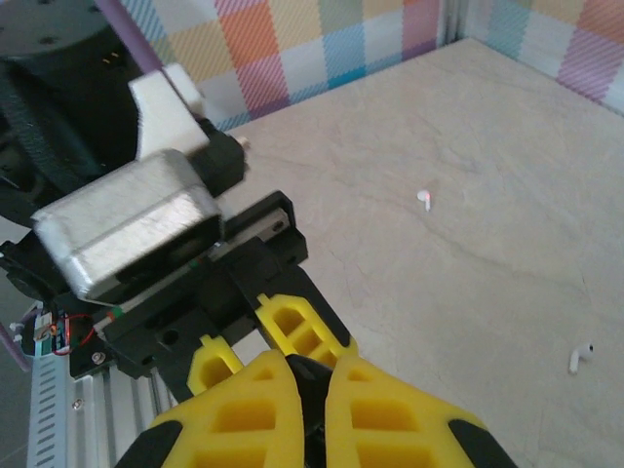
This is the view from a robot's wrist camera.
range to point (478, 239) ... 0.46 metres.
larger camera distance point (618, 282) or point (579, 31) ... Point (579, 31).
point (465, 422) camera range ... 0.06 metres.
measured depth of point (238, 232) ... 0.17 metres.
